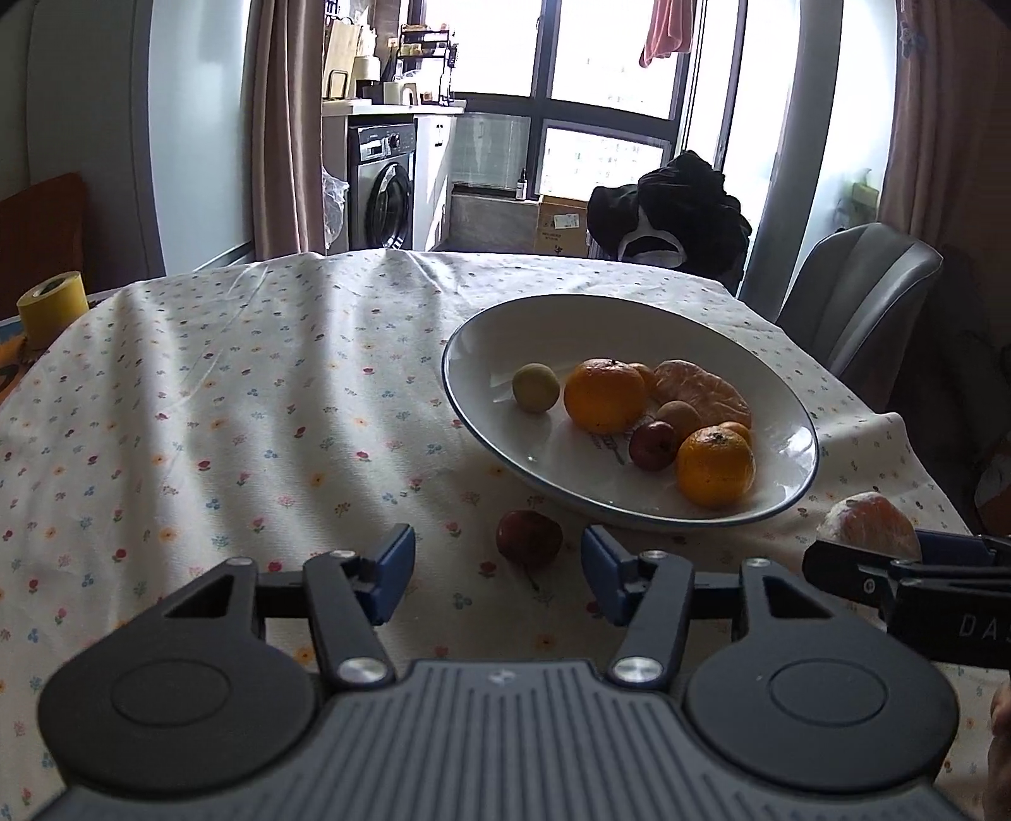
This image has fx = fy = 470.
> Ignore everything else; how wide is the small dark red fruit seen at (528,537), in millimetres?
27 mm
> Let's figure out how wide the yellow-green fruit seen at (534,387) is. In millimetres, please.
25 mm
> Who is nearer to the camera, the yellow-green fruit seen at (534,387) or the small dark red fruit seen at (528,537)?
The small dark red fruit
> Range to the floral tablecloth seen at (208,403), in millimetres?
243 mm
